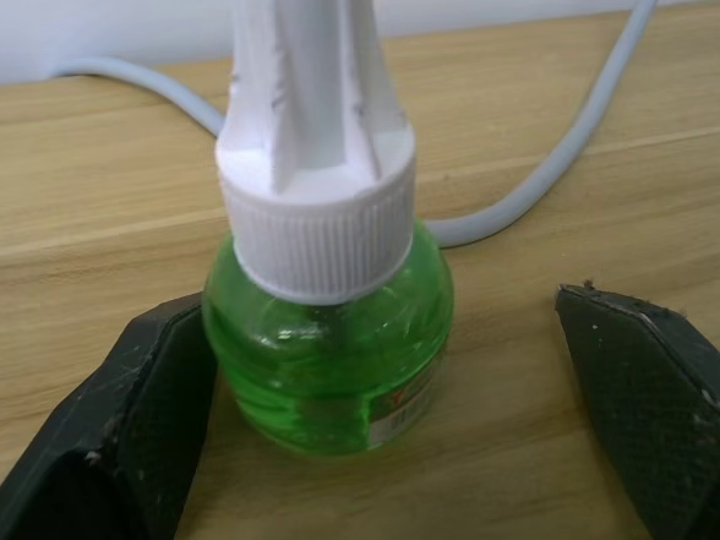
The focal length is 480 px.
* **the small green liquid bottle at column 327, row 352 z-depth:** 6.5 centimetres
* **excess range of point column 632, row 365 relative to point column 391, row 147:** 2.1 centimetres
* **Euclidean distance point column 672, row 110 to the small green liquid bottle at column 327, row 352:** 15.5 centimetres
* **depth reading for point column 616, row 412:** 7.8 centimetres
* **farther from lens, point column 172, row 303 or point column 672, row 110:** point column 672, row 110
